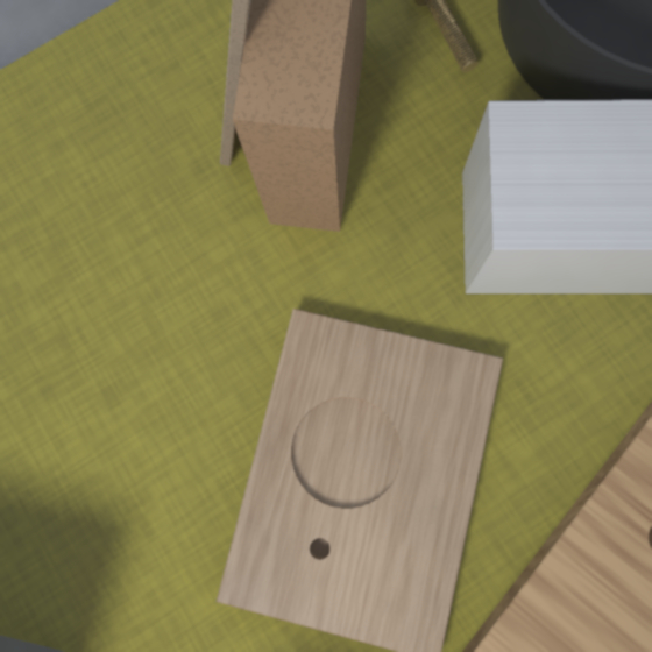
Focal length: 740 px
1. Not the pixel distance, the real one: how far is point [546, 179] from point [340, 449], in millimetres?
126 mm.
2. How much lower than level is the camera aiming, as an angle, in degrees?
79°.
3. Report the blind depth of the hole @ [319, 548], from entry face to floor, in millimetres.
9 mm.
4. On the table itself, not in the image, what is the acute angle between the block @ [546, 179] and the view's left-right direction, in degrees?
1°.
